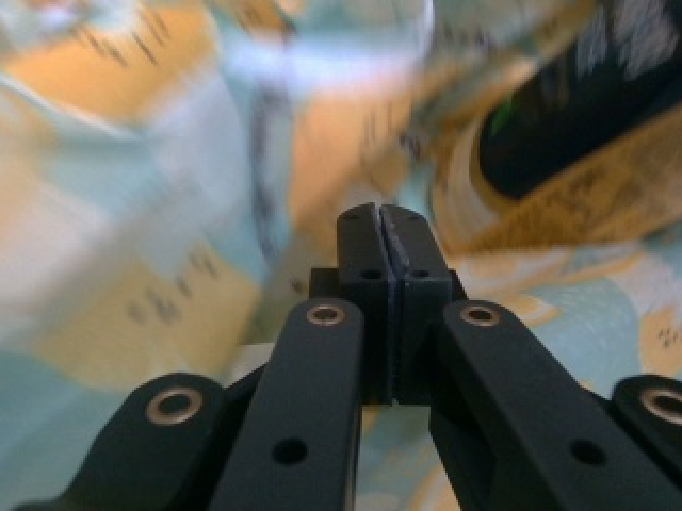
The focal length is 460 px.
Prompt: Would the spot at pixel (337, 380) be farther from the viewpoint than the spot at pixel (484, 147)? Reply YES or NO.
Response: NO

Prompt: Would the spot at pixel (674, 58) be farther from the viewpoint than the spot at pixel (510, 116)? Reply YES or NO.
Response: NO

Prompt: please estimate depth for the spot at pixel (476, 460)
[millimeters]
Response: 66 mm

